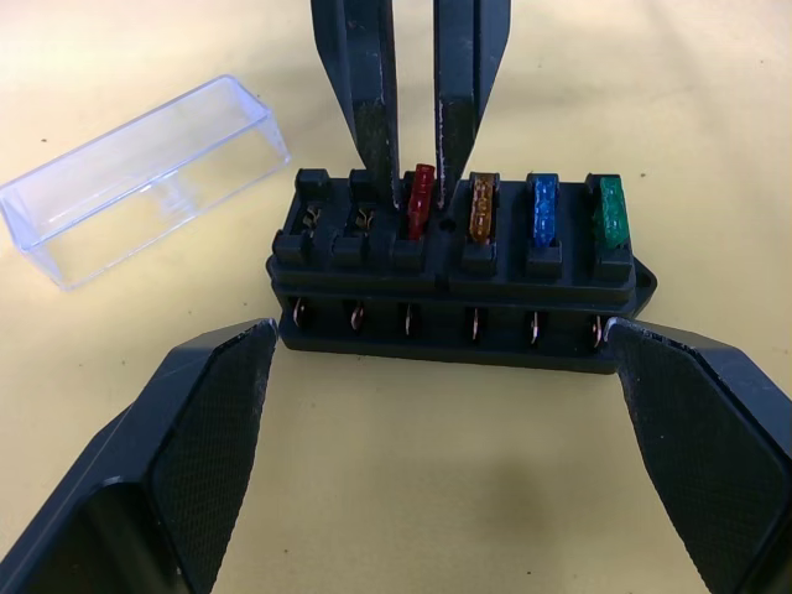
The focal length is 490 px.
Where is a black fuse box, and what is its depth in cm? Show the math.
Location: (361, 290)
Edge pixels: (272, 249), (655, 278)
Size in pixels = √((655 - 272)² + (278 - 249)²) = 384 px
Real size ≈ 10.4 cm
Distance from the camera = focal length × real size / size in pixels = 490 × 10.4 / 384 = 13.3 cm
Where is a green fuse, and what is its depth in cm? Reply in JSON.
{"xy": [614, 210], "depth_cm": 12.0}
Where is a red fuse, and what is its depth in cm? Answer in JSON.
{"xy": [418, 204], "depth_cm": 12.7}
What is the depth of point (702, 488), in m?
0.070
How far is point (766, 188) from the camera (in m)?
0.160
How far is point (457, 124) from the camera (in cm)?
11.5
